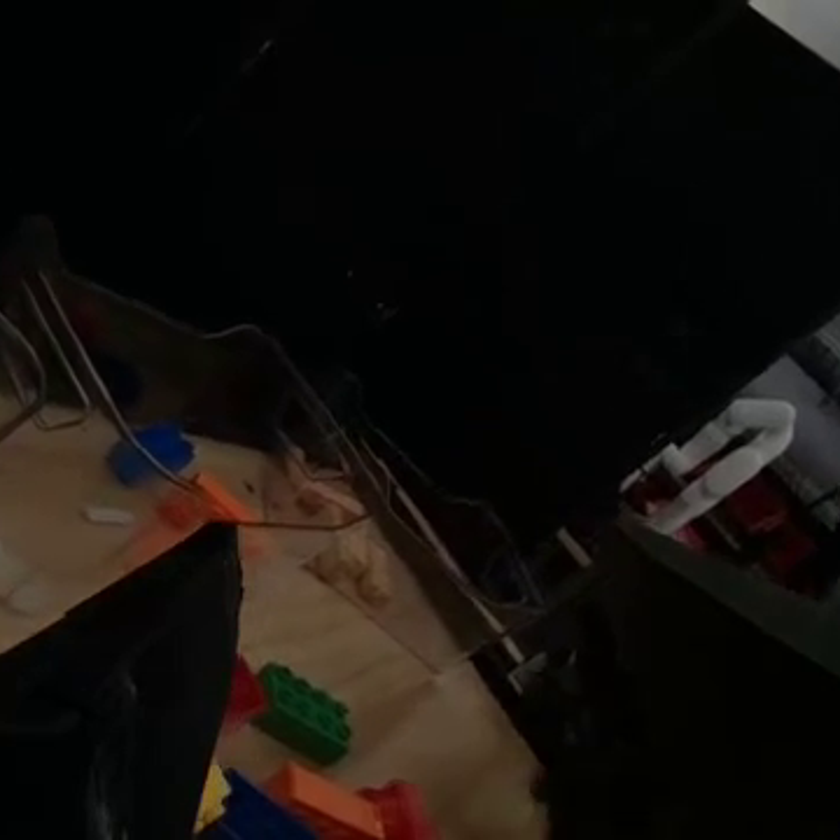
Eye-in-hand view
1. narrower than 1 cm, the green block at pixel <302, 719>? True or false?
False
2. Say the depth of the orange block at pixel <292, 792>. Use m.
The depth is 0.366 m.
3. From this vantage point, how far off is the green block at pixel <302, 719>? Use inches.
Roughly 16.6 in from the viewpoint.
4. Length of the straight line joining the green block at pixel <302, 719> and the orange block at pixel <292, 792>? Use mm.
Roughly 59 mm.
